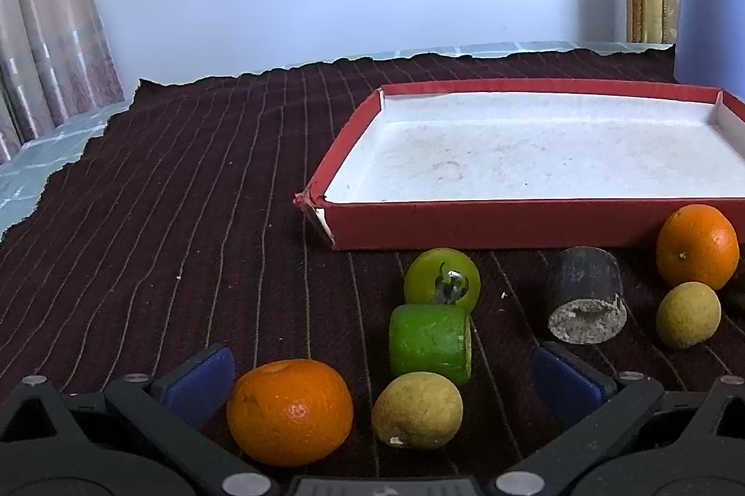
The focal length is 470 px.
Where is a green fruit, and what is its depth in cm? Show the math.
Pixel: (442, 275)
Endpoints: (405, 272), (481, 284)
Span in pixels = √((481 − 405)² + (284 − 272)²) = 77 px
Physical span ≈ 3.2 cm
Distance from the camera = focal length × physical span ÷ span in pixels = 470 × 3.2 ÷ 77 = 19.5 cm
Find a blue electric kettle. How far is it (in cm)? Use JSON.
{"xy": [736, 40], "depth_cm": 35.9}
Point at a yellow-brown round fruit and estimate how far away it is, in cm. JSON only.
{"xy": [688, 317], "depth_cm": 15.7}
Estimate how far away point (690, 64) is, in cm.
42.5
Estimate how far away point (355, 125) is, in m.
0.330
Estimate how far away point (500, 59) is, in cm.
55.3
